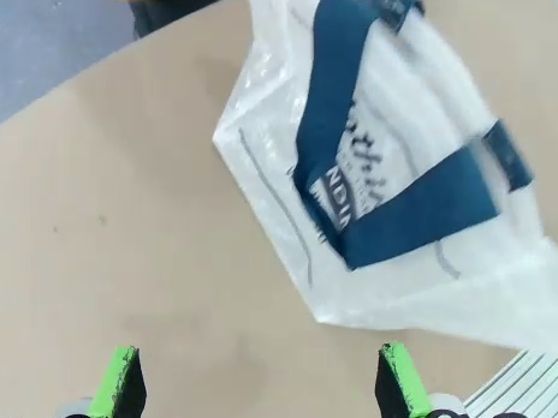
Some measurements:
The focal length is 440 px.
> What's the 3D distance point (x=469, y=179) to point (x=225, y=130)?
0.332 m
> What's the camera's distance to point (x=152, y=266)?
0.454 m
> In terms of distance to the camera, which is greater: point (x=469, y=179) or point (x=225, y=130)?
point (x=225, y=130)
